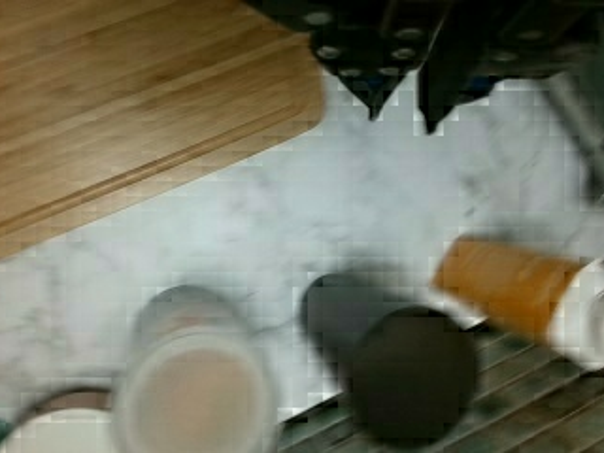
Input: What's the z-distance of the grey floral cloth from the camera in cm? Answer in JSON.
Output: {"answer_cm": null}
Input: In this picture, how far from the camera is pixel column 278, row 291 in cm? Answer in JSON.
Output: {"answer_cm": 50.5}
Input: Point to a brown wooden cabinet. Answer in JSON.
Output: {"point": null}
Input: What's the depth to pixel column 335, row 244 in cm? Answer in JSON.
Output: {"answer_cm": 51.2}
